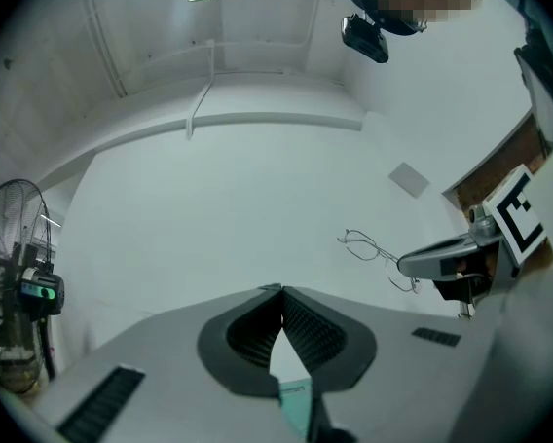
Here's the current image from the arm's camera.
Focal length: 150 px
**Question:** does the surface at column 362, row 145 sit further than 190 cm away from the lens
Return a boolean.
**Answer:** false

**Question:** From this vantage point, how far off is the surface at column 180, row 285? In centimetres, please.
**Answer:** 44.7

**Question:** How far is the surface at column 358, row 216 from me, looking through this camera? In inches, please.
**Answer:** 24.0

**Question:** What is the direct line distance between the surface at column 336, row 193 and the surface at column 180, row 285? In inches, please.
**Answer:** 29.4

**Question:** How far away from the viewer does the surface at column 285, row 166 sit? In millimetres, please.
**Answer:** 696

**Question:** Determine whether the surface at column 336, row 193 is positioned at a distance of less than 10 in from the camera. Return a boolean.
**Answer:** false

